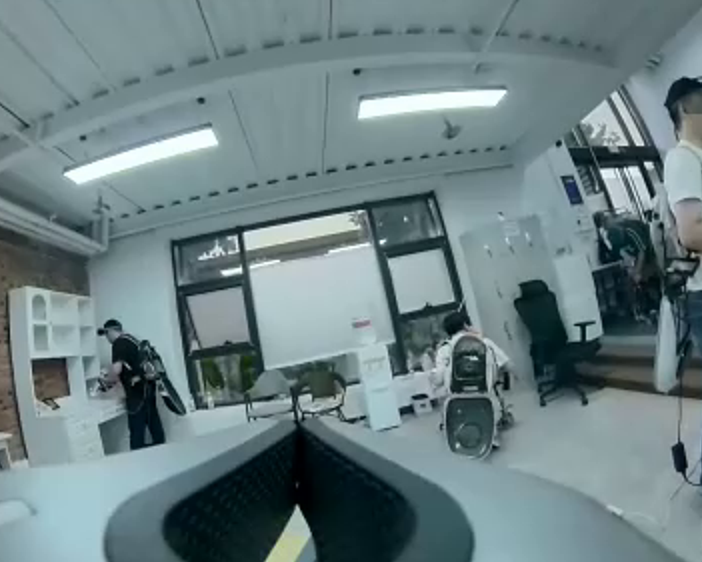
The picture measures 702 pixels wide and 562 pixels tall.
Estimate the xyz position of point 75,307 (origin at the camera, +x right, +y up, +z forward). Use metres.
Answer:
(-2.829, -0.300, 2.326)

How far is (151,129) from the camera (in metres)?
1.837

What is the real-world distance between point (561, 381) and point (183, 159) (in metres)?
4.156

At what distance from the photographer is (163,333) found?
3.095 meters

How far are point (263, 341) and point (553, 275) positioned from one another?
3.382m

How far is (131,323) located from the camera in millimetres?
3021

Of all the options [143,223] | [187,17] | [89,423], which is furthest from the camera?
[143,223]

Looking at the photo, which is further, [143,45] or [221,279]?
[221,279]

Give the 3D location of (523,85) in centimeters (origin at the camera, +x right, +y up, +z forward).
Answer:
(163.2, 174.2, 234.0)

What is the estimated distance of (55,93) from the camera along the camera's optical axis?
3.708ft

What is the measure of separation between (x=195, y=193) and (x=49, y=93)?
1.956 m

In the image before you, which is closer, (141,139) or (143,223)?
(141,139)

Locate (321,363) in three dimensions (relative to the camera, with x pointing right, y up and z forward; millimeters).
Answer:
(-339, -975, 3498)

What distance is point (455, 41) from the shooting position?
1.686 metres

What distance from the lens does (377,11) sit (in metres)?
1.428

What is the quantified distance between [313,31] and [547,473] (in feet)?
9.784

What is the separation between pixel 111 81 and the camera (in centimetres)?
127.4

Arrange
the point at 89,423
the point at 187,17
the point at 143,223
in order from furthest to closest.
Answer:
the point at 143,223 > the point at 89,423 > the point at 187,17

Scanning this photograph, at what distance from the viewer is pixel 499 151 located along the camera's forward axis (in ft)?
12.101

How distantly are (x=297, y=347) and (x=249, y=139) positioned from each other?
7.701ft

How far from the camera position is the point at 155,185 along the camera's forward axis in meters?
2.616

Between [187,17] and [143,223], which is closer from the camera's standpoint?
[187,17]

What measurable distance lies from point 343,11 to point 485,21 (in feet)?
3.288
